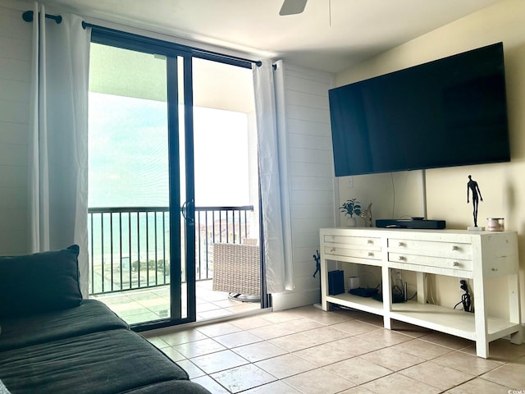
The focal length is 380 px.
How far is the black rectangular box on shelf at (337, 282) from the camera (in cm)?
362.2
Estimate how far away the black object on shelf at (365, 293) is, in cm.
350.6
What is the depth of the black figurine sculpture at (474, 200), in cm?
277.0
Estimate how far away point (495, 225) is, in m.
2.602
